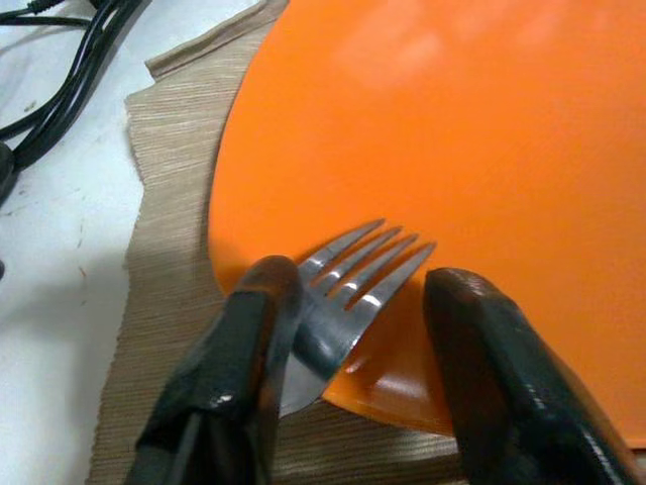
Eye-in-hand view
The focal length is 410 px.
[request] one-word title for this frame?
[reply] Tableware
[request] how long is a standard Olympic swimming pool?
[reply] An Olympic swimming pool is 50 metres long.
[request] which is deeper the fork at 348,288 or the point at 58,466
[reply] The point at 58,466.
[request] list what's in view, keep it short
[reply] fork, plate, brown mat, black cables, white surface, gripper fingers
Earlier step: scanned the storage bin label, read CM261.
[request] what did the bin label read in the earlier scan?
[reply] CM261
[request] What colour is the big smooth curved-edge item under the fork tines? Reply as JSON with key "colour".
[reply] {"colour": "orange"}
